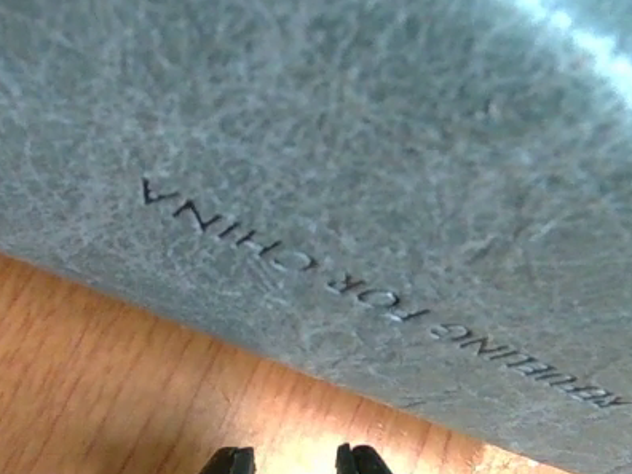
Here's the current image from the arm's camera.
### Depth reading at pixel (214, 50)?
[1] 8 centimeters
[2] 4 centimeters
2

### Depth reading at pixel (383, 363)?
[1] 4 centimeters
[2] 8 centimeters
2

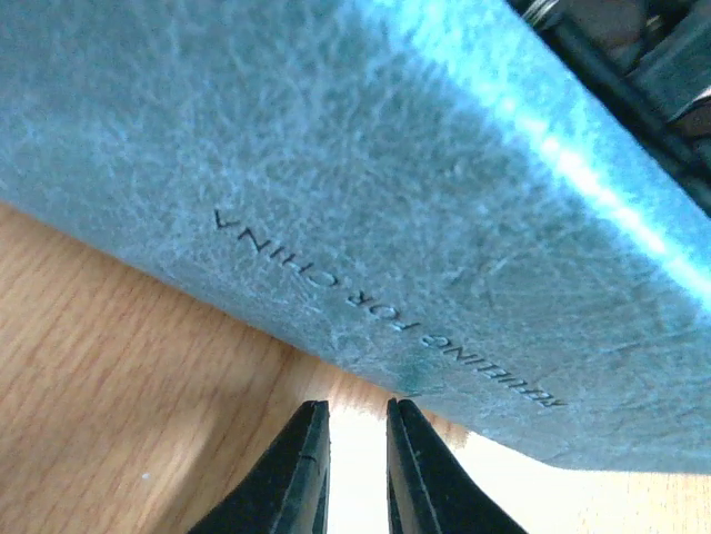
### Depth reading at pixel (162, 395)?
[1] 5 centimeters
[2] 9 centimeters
2

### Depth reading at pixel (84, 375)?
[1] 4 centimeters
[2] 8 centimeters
2

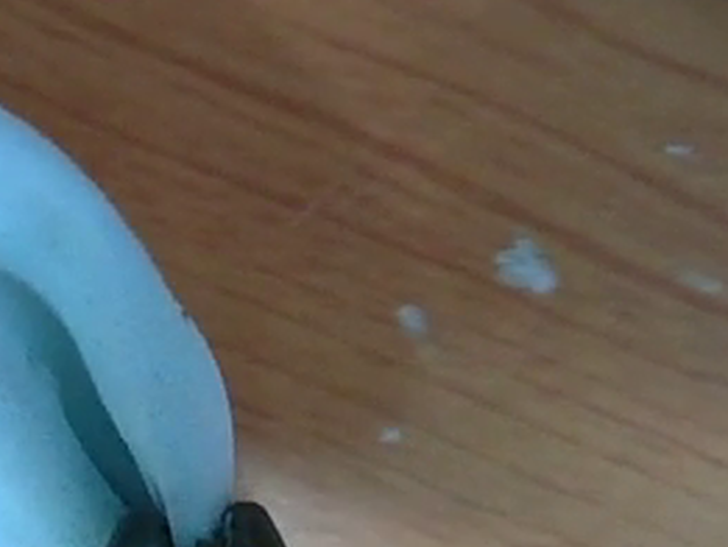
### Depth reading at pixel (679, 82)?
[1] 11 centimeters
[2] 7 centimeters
1

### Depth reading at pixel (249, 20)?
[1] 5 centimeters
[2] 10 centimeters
2

